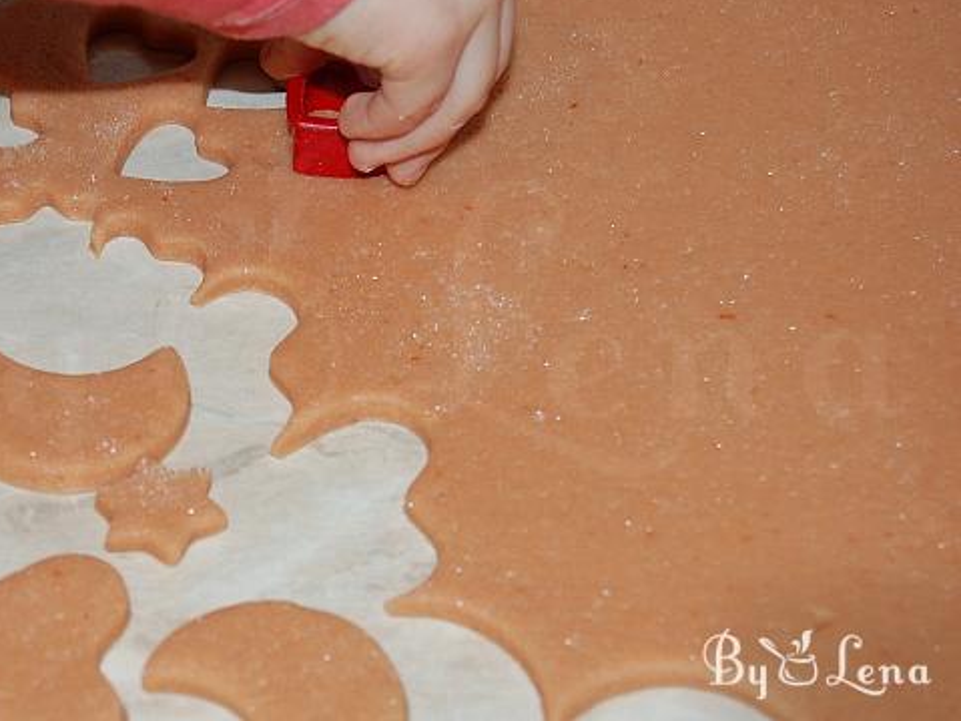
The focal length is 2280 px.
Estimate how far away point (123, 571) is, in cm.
54.1
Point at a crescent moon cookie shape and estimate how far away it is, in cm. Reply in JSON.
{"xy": [63, 418], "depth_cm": 56.0}
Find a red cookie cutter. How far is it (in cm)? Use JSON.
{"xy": [322, 119], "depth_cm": 61.0}
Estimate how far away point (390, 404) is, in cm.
56.4
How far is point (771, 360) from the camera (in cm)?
57.0
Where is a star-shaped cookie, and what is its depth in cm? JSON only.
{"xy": [159, 511], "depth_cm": 54.5}
